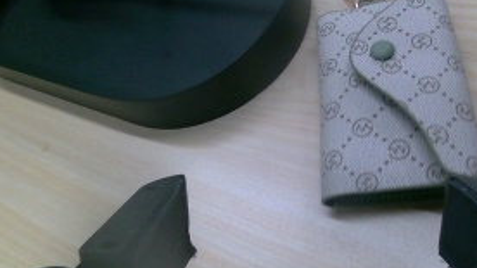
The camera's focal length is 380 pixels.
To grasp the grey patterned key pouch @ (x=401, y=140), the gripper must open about 2.3 inches.
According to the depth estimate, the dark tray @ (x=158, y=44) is 9.7 inches from the camera.
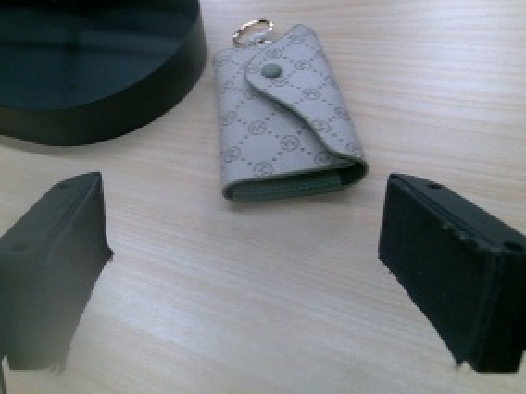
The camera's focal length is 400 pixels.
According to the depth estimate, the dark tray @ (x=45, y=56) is 12.0 inches from the camera.
